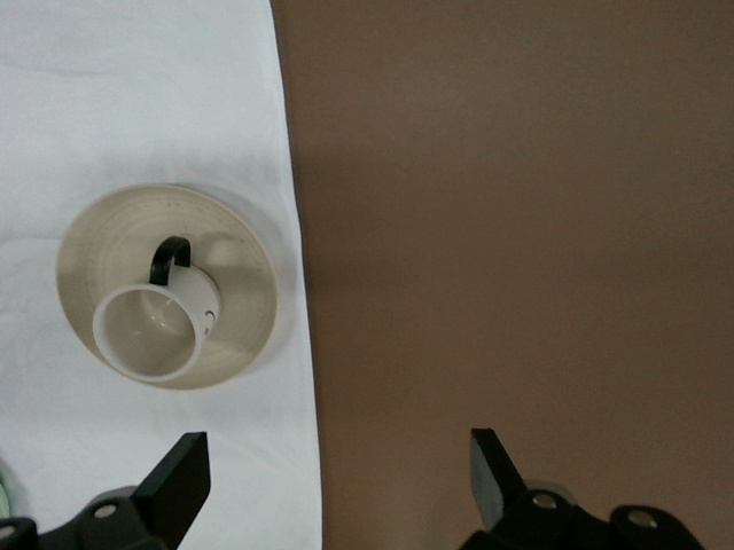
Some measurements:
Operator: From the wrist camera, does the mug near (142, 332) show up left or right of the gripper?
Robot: left
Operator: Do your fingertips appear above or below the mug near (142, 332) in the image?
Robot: below
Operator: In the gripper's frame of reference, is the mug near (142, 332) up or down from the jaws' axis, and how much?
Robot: down 36 mm
